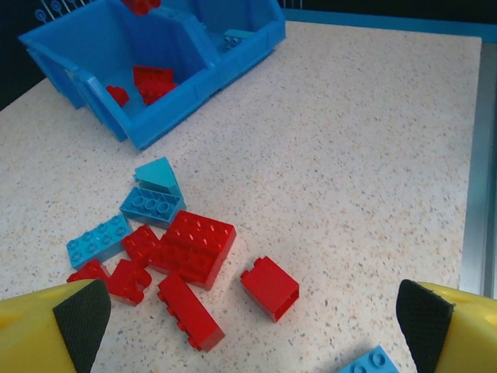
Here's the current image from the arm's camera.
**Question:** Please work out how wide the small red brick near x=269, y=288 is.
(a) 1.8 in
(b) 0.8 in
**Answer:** (a) 1.8 in

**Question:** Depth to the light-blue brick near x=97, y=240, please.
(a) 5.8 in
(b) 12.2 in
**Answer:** (b) 12.2 in

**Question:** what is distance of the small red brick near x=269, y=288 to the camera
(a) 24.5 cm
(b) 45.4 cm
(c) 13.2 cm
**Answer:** (a) 24.5 cm

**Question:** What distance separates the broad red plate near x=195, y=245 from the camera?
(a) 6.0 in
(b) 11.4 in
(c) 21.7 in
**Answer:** (b) 11.4 in

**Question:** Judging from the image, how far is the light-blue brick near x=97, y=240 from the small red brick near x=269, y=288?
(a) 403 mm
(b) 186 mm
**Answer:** (b) 186 mm

